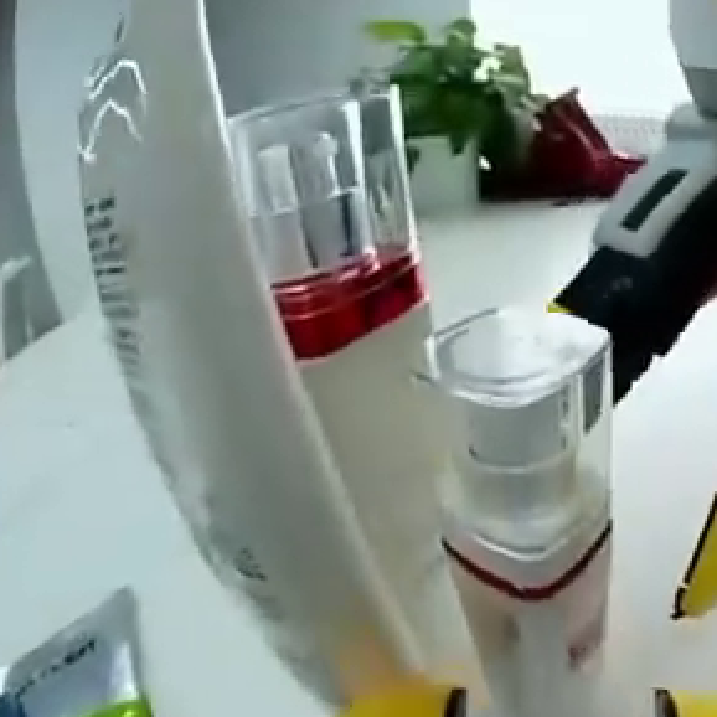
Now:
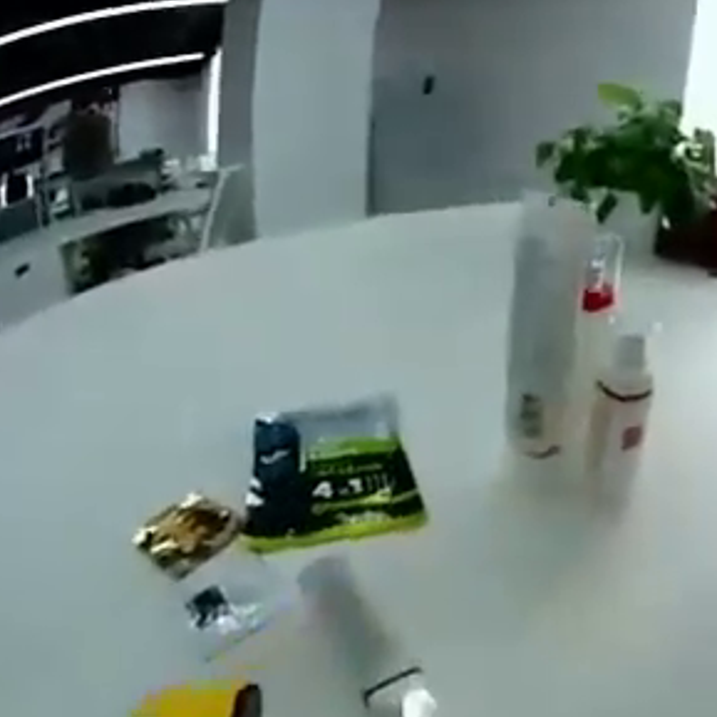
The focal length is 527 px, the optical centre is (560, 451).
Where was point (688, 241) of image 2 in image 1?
[516, 179]
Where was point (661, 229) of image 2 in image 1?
[480, 171]
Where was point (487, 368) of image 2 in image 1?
hidden
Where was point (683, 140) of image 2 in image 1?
[485, 57]
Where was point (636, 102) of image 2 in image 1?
[416, 35]
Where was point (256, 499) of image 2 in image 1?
out of view
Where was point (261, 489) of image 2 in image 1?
out of view
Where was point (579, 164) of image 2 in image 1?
hidden
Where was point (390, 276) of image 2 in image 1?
hidden
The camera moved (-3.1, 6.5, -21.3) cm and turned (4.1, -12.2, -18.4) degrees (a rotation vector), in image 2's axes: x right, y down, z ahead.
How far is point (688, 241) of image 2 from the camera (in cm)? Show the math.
In image 1: (516, 179)
Lens distortion: too large to triangulate
Depth ~ 104.7 cm
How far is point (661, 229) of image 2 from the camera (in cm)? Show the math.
In image 1: (480, 171)
Lens distortion: too large to triangulate
Depth ~ 105.4 cm
